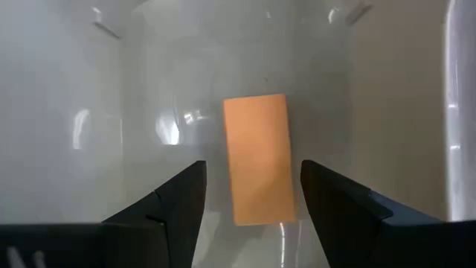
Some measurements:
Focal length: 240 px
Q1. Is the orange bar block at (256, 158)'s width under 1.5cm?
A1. Nope.

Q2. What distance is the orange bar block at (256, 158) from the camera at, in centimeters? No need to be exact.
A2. 11

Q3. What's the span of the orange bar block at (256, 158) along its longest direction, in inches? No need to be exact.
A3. 2

